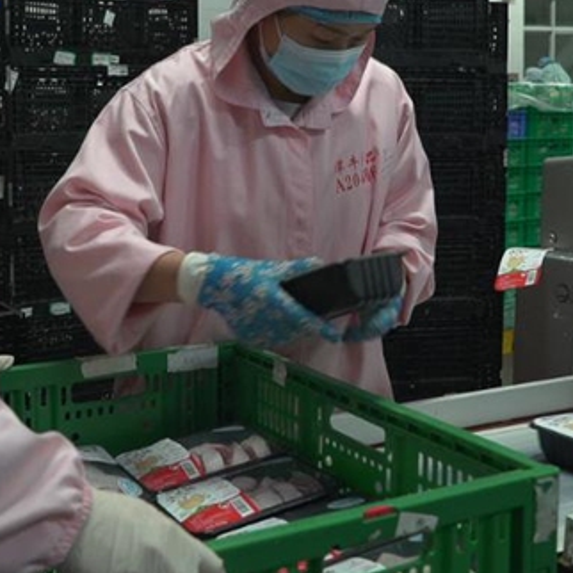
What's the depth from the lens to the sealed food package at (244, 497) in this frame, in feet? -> 4.5 feet.
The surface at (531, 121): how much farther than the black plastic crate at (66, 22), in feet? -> Depth difference is 3.2 feet.
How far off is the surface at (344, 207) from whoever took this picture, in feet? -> 6.1 feet.
